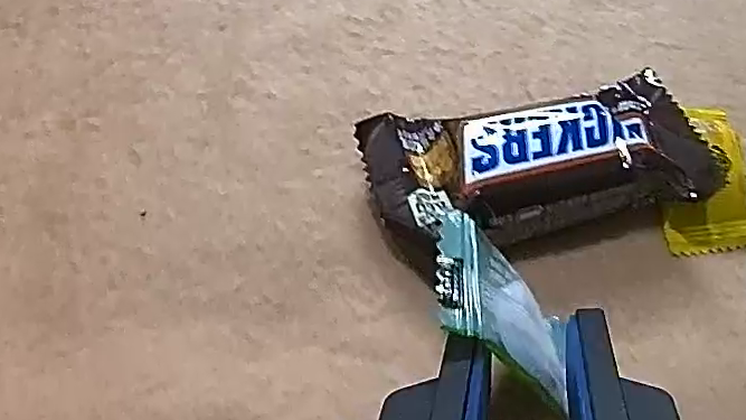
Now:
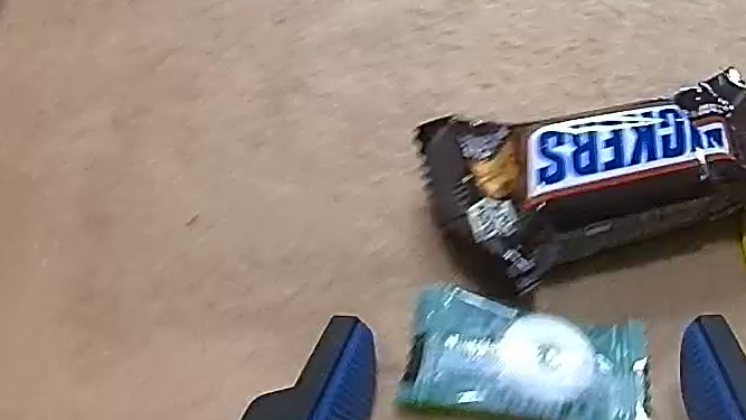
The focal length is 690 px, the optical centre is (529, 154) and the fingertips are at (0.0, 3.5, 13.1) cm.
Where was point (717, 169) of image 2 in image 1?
[639, 158]
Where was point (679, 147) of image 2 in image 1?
[602, 138]
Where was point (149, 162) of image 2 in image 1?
[99, 163]
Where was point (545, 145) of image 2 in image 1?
[477, 137]
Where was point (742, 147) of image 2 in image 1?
[660, 140]
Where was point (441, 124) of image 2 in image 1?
[379, 120]
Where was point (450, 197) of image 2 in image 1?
[389, 188]
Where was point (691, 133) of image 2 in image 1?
[613, 126]
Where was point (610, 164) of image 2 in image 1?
[538, 154]
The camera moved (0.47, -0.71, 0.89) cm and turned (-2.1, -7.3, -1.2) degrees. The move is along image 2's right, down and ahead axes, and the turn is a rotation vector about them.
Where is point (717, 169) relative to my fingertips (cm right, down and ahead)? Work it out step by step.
Same point in image 1: (639, 158)
Lens distortion: small
Without the rotation = (639, 158) rotated by (2.1, 7.3, 1.2) degrees = (732, 136)
Disparity in y = 136 - 169 = -33 px
Pixels from centre = 136 - 154 = -18 px
Depth = (focal length * move down - pixels from centre * move ahead) / disparity = (690 * (-0.71) - (-18) * 0.89) / (-33) = (-489.9 - (-16.02)) / (-33) = -473.88 / (-33) = 14.4 cm
Right of the camera = (x - centre x) * depth / focal length = (717 - 529) * 14.4 / 690 = 3.9 cm
Down from the camera = (y - centre y) * depth / focal length = (169 - 154) * 14.4 / 690 = 0.3 cm
From the fingertips = (right, down, depth) - fingertips = (3.9, 0.3, 14.4) - (0.0, 3.5, 13.1) = (3.9, -3.2, 1.3) cm
If I closed now, would that point be between the fingertips? no
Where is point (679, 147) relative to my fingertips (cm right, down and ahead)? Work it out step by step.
Same point in image 1: (602, 138)
Lens distortion: small
Without the rotation = (602, 138) rotated by (2.1, 7.3, 1.2) degrees = (693, 115)
Disparity in y = 115 - 147 = -32 px
Pixels from centre = 115 - 154 = -39 px
Depth = (focal length * move down - pixels from centre * move ahead) / disparity = (690 * (-0.71) - (-39) * 0.89) / (-32) = (-489.9 - (-34.71)) / (-32) = -455.19 / (-32) = 14.2 cm
Right of the camera = (x - centre x) * depth / focal length = (679 - 529) * 14.2 / 690 = 3.1 cm
Down from the camera = (y - centre y) * depth / focal length = (147 - 154) * 14.2 / 690 = -0.1 cm
From the fingertips = (right, down, depth) - fingertips = (3.1, -0.1, 14.2) - (0.0, 3.5, 13.1) = (3.1, -3.6, 1.1) cm
If I closed now, would that point be between the fingertips? no
